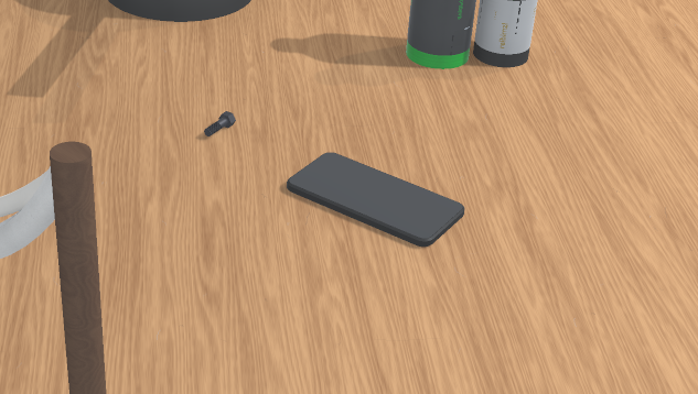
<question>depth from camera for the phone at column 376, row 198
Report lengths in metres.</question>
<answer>1.017</answer>
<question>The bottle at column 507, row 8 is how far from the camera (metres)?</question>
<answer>1.214</answer>
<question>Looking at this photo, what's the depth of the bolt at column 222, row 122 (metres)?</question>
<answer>1.104</answer>
